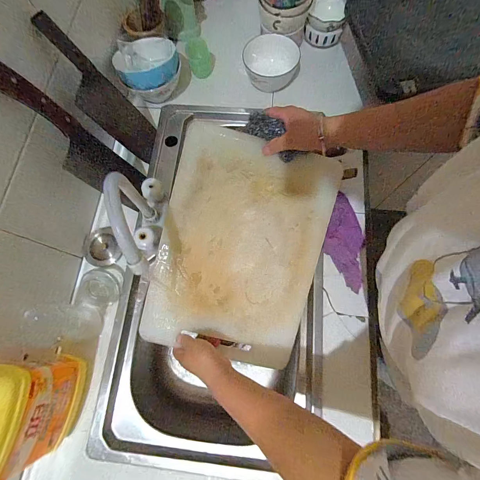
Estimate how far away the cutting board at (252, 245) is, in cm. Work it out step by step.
Opposite edges: (223, 127), (168, 345)
Actual size ≈ 40.0 cm
Apparent size = sqrt((223 - 168)^2 + (345 - 127)^2) = 225 px
Focal length ≈ 270 px
Distance from the camera = focal length * actual size / apparent size = 270 * 40.0 / 225 = 48.0 cm
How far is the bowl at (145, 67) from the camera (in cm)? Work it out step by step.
Opposite edges: (111, 63), (179, 63)
Actual size ≈ 15.3 cm
Apparent size = 179 - 111 = 68 px
Distance from the camera = focal length * actual size / apparent size = 270 * 15.3 / 68 = 60.8 cm
